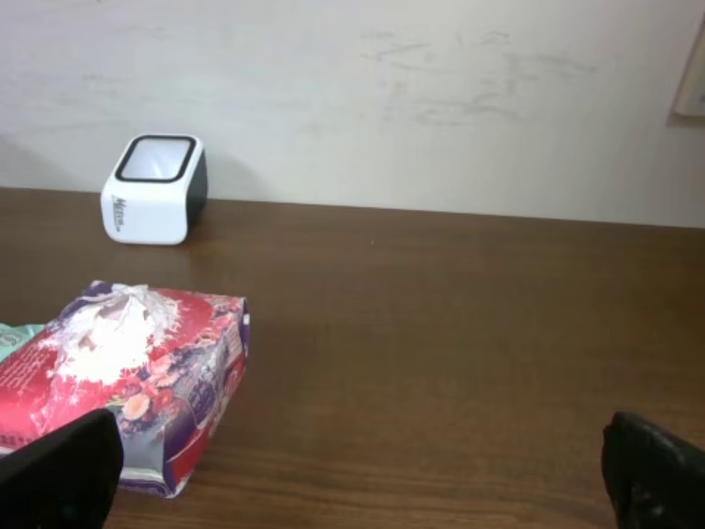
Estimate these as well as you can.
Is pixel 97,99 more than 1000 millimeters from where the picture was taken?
No

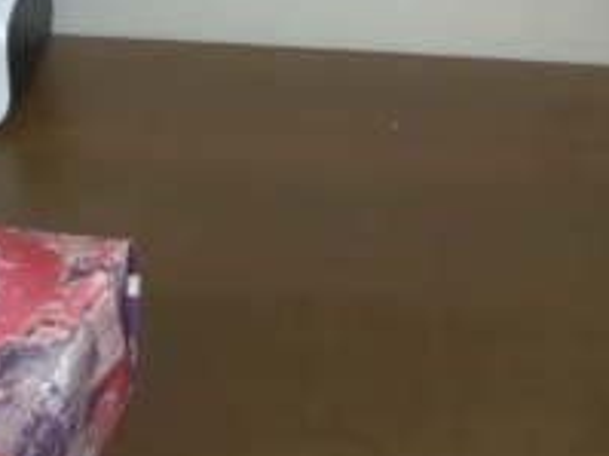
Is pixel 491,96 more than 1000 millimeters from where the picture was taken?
No

